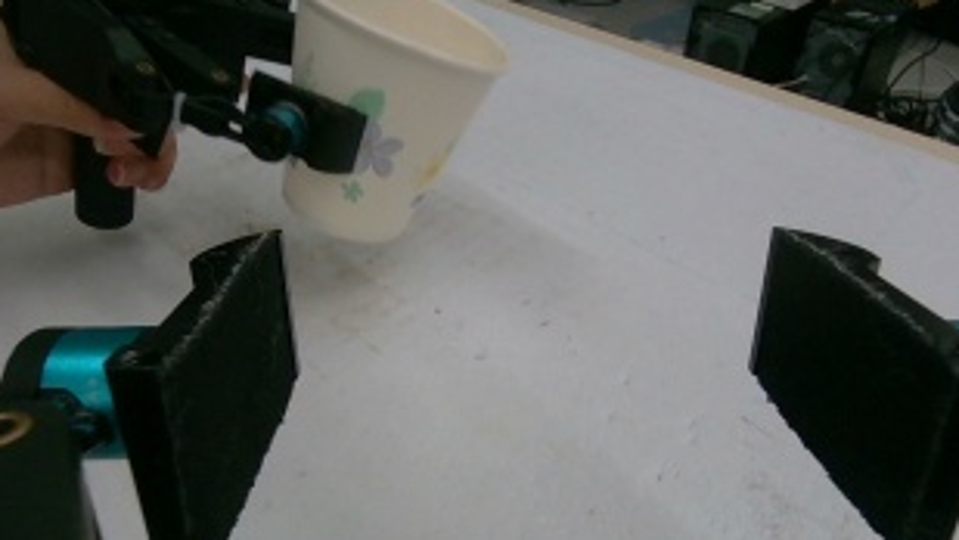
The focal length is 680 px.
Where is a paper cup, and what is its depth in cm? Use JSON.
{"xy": [395, 54], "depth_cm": 21.6}
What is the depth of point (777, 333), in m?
0.110
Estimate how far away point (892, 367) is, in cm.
8.2
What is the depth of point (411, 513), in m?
0.210
